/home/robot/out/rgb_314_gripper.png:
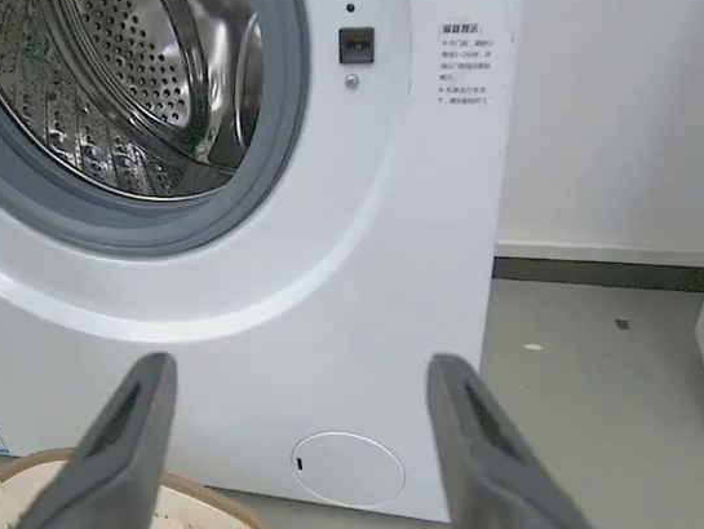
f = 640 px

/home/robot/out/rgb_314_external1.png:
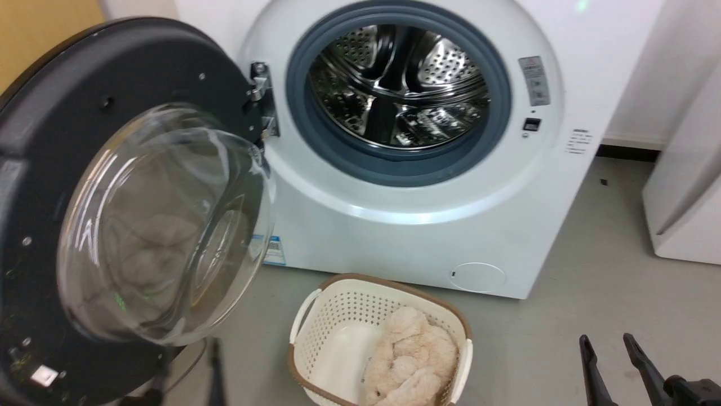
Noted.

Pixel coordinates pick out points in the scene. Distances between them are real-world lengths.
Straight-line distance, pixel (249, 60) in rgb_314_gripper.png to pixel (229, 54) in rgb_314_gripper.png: 39 millimetres.
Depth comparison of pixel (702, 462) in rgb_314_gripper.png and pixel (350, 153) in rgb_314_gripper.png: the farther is pixel (702, 462) in rgb_314_gripper.png.
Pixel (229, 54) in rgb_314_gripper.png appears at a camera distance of 833 millimetres.
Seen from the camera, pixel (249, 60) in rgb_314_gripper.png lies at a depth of 812 millimetres.
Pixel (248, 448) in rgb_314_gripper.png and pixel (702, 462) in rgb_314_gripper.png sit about 518 millimetres from each other.
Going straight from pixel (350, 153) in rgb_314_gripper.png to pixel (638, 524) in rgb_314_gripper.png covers 508 millimetres.
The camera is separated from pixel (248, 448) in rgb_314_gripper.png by 628 millimetres.
